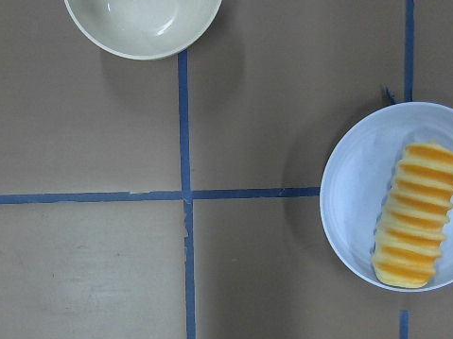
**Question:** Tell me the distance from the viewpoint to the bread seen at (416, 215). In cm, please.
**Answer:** 44.1 cm

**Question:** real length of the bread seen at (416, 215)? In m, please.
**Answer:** 0.152 m

